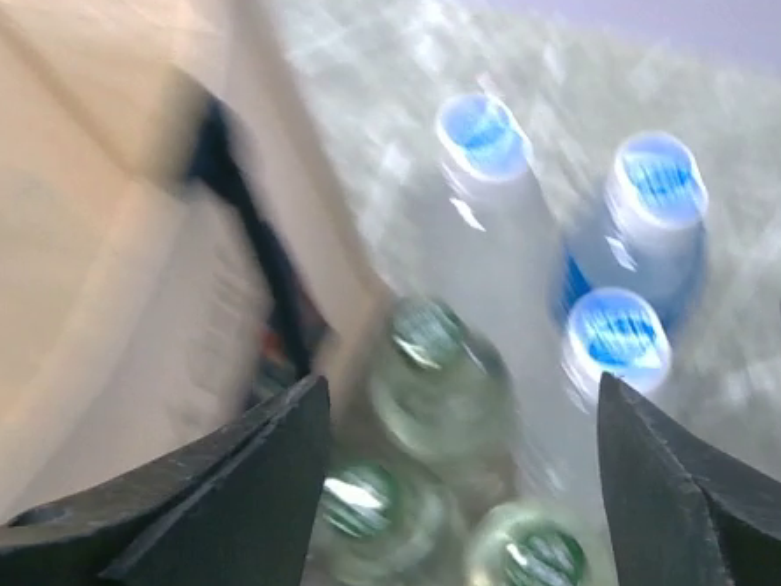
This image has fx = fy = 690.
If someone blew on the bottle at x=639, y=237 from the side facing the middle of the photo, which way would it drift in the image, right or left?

right

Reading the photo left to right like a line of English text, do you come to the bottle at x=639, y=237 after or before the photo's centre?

after

